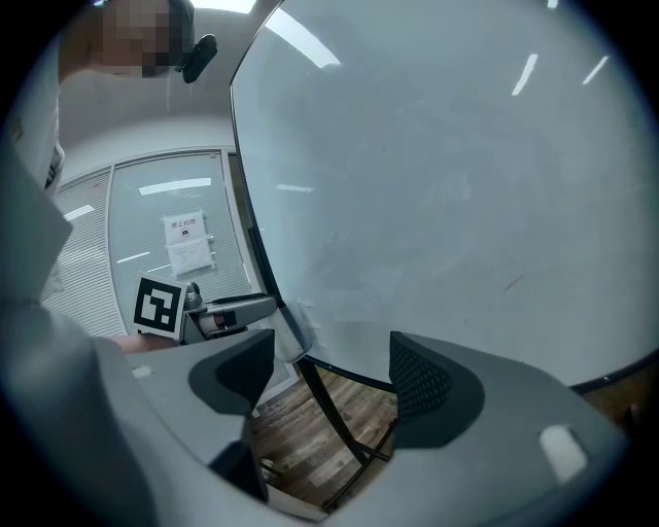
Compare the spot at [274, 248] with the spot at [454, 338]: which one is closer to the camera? The spot at [454, 338] is nearer the lens.
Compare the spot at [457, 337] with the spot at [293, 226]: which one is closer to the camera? The spot at [457, 337] is nearer the lens.
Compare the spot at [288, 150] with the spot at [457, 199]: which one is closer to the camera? The spot at [457, 199] is nearer the lens.
